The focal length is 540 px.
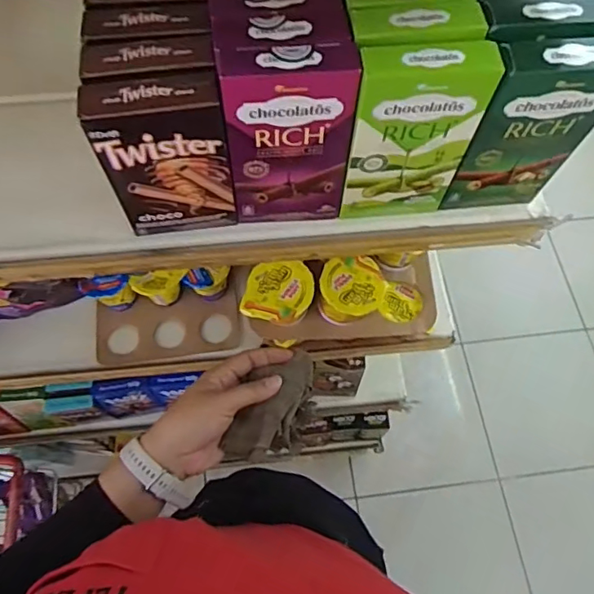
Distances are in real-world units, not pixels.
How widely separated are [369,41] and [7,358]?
638 mm

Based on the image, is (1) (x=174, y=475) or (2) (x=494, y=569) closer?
(1) (x=174, y=475)

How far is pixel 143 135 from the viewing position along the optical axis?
13.64 inches

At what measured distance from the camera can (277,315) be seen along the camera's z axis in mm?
604

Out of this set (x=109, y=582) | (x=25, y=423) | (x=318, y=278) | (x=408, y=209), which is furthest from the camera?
(x=25, y=423)

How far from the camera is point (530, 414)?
1.626 meters

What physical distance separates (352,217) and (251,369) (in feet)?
0.613

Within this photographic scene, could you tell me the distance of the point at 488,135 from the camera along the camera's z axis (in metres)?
0.378

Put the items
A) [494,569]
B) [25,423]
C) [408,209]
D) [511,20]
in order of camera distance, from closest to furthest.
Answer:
[511,20] → [408,209] → [25,423] → [494,569]

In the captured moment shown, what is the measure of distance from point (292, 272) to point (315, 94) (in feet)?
0.977

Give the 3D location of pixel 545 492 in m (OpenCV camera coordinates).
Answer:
(0.695, 0.546, 1.497)

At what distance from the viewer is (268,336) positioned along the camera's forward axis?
65.2 centimetres

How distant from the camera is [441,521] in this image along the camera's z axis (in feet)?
4.761

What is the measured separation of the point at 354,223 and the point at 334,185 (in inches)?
2.24

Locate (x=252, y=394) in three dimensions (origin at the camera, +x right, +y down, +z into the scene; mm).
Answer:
(-41, 91, 499)

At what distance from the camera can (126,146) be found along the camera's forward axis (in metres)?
0.352

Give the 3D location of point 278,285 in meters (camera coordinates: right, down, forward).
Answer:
(-0.021, -0.013, 0.617)

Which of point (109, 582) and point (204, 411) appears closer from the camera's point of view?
point (109, 582)

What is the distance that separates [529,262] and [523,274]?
1.73 inches

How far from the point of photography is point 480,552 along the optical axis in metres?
1.404

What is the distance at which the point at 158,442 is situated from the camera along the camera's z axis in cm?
47.2

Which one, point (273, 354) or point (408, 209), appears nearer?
point (408, 209)

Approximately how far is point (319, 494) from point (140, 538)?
0.244 meters
